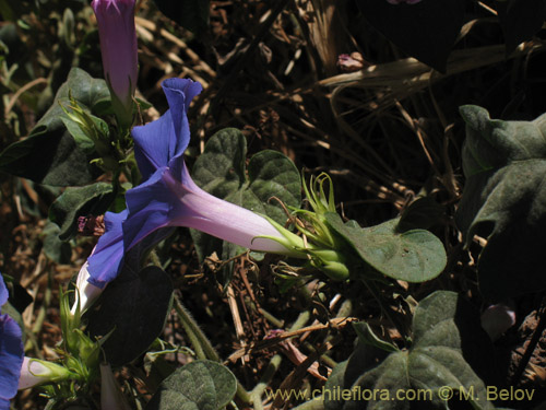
Please check if the heart-shaped leaf at x=241, y=188's width goes beyond 1 cm.
A. Yes
B. No

A

Identify whichever of the flower tube at x=178, y=197 and the heart-shaped leaf at x=241, y=188 lies farther from the camera.
A. the heart-shaped leaf
B. the flower tube

A

Tell me how far it is between the flower tube at x=178, y=197 and the heart-shaped leaf at x=241, y=188.
A. 4.2 cm
B. 2.5 cm
C. 1.5 cm
D. 0.9 cm

A

